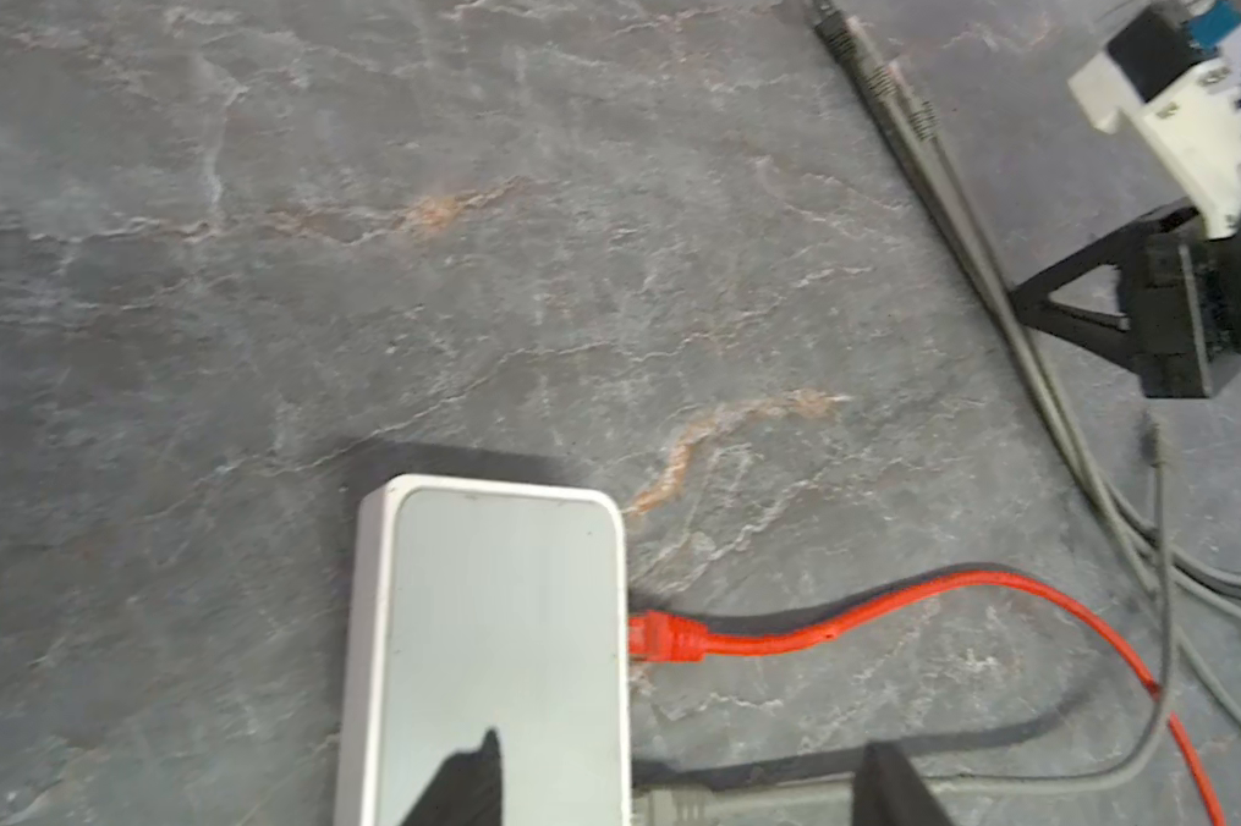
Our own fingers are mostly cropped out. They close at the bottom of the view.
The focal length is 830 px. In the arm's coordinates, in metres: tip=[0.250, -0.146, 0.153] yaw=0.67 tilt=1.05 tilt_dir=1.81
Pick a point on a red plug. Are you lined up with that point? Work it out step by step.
Red plug: pixel (666, 638)
Going straight down, the gripper lands at: (303, 779)
Error right in the picture: about 0.096 m
Error up in the picture: about 0.032 m
Picture right, in the arm's axes = (cos(yaw), sin(yaw)) = (cos(0.67), sin(0.67)) = (0.784, 0.621)
Picture up, in the arm's axes = (-sin(yaw), cos(yaw)) = (-0.621, 0.784)
Move = error right * picture right + error up * picture up = 0.096 * (0.784, 0.621) + 0.032 * (-0.621, 0.784) = (0.055, 0.085) m
Target = tip + move = (0.250, -0.146) + (0.055, 0.085) = (0.305, -0.061) m
Length of the move = sqrt(0.055^2 + 0.085^2) = 0.101 m
Lined up (within 0.02 m)? 0.101 >= 0.02, so no
